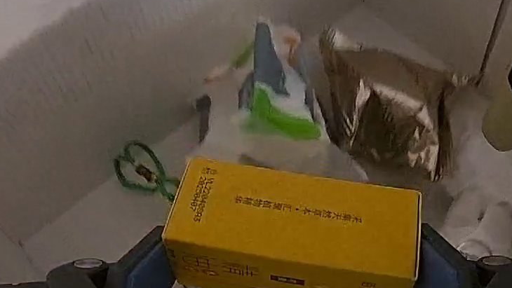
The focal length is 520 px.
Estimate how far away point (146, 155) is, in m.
0.27
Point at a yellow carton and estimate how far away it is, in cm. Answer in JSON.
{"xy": [298, 231], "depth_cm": 11.6}
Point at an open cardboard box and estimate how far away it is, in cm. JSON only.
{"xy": [184, 7], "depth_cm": 24.1}
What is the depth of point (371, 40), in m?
0.32
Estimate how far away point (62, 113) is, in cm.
22.0
